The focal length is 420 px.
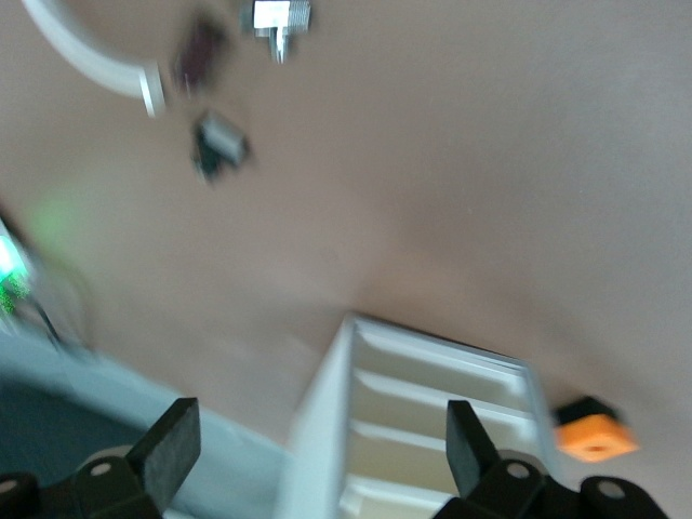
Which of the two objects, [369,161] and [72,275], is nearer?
[369,161]

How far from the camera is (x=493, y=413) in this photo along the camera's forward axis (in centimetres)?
55.9

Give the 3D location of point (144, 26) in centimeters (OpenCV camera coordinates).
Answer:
(-18.0, -20.8, 36.4)

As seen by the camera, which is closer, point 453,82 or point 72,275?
point 453,82

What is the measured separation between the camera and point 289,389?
2.498 feet

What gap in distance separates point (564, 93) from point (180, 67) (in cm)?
33.8

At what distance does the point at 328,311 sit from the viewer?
596mm

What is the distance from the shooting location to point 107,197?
1.644ft

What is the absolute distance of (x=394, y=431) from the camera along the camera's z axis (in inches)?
19.07

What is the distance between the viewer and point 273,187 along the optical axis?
0.46m

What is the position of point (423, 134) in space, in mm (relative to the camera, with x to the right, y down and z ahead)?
(71, -124, 400)

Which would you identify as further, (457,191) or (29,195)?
(29,195)

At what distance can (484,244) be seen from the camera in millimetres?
482

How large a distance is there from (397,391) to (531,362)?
0.735 ft

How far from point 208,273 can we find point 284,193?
0.18m

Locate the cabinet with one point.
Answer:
[324, 431]

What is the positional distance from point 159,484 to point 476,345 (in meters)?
0.55

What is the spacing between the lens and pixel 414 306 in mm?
568
